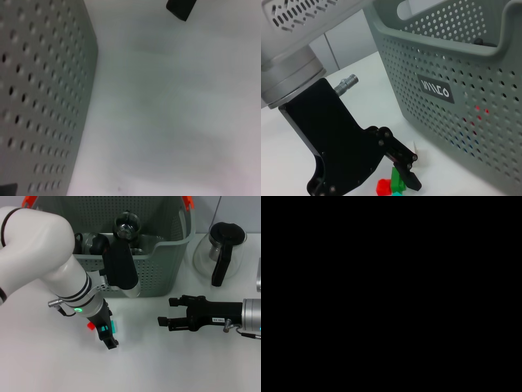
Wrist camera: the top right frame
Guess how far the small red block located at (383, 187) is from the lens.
That's 35.0cm.
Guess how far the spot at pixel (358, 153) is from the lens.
That's 26.2cm.
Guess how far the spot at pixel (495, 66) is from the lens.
That's 22.0cm.
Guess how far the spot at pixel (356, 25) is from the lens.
That's 80.7cm.
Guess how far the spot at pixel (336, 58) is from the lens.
That's 81.8cm.
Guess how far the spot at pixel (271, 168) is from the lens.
That's 47.1cm.
